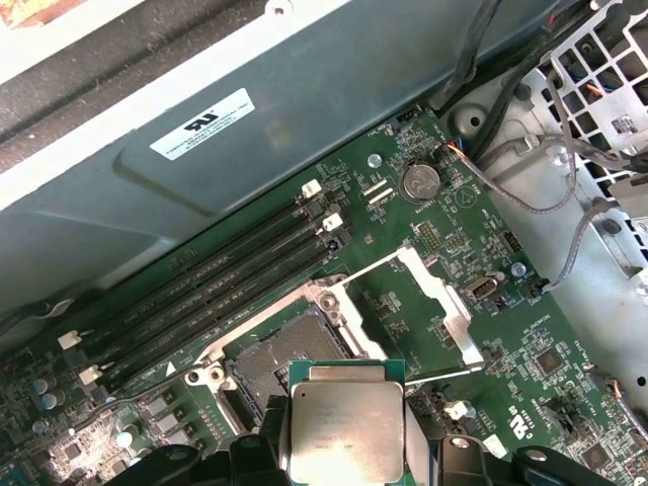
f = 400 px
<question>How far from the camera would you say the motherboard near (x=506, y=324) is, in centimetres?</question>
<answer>22.2 cm</answer>
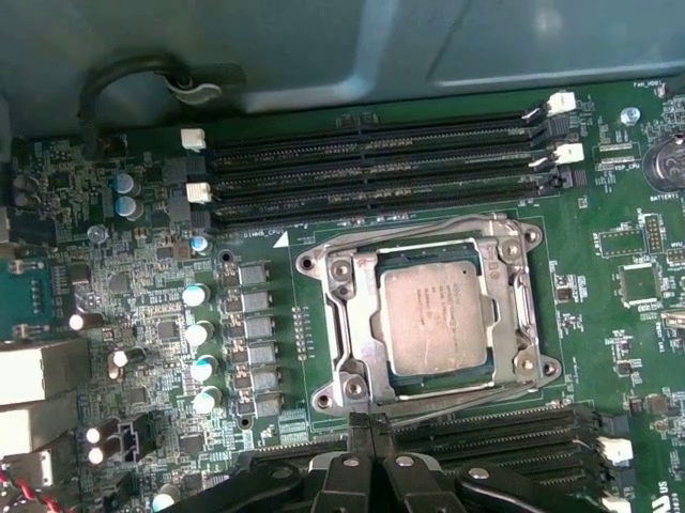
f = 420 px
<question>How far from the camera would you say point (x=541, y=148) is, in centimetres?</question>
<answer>17.2 cm</answer>
